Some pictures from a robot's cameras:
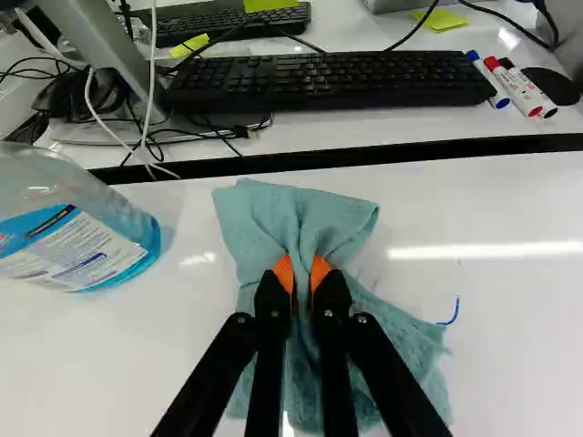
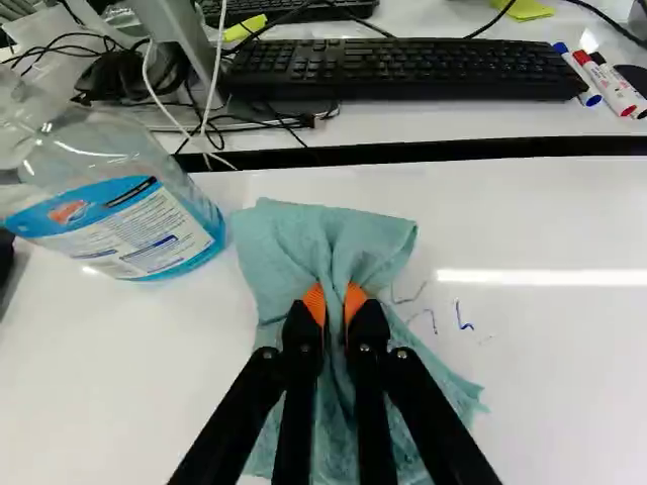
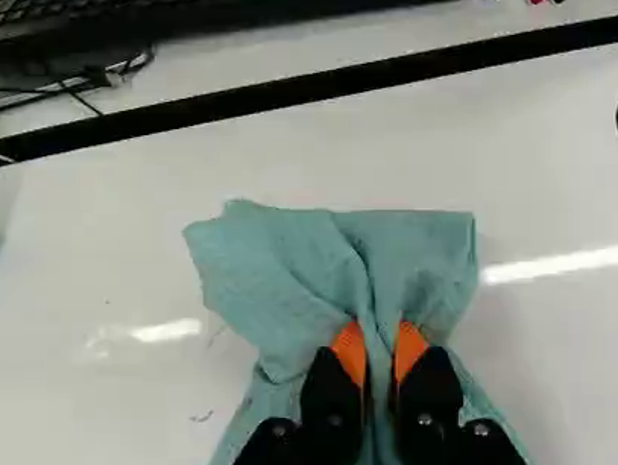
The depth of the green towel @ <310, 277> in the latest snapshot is 17 cm.
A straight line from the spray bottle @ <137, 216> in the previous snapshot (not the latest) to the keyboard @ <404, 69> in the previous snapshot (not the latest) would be 32 cm long.
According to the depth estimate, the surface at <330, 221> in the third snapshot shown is 18 cm from the camera.
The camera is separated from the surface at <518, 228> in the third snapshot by 22 cm.
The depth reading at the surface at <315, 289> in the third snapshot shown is 17 cm.
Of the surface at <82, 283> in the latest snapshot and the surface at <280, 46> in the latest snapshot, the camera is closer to the surface at <82, 283> in the latest snapshot.
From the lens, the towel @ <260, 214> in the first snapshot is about 18 cm away.
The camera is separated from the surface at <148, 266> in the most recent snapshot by 27 cm.
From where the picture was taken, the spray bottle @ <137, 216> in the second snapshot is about 16 cm away.
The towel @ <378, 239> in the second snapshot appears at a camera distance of 17 cm.
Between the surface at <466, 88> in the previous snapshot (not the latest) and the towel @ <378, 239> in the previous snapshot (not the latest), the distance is 25 cm.
